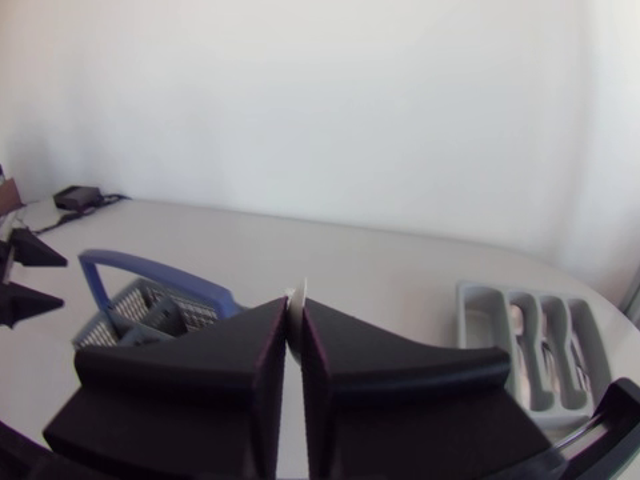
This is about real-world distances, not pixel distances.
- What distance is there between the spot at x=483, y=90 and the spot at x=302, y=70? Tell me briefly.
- About 0.402 meters.
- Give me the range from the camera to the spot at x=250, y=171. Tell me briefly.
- Close to 0.768 meters.
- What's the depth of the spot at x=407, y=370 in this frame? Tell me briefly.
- About 0.044 meters from the camera.
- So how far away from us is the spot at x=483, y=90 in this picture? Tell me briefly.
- It's roughly 0.516 meters from the lens.
